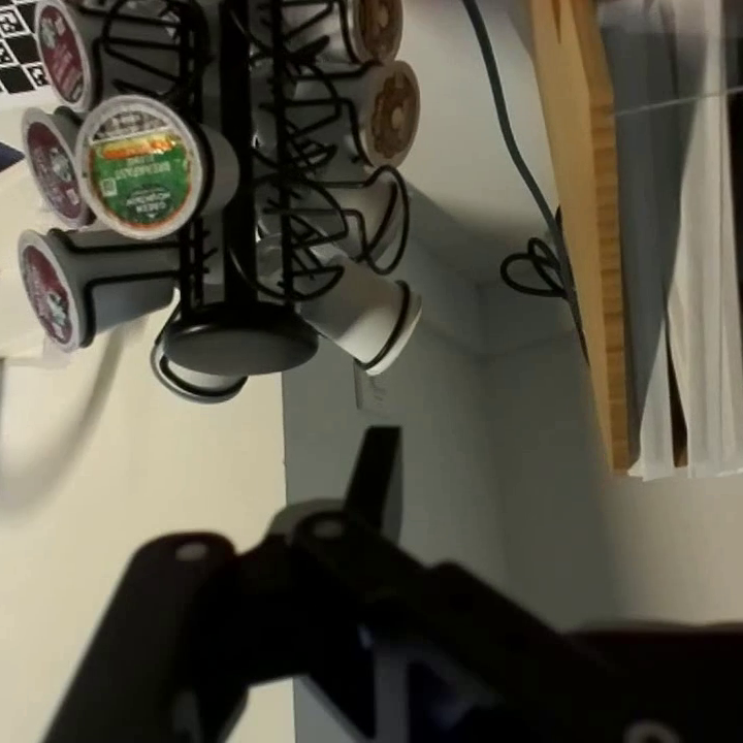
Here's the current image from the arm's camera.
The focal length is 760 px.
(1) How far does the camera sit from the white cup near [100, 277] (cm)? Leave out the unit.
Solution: 30.5
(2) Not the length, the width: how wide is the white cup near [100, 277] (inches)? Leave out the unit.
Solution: 1.6
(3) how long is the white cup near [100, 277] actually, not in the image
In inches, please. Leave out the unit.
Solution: 2.4
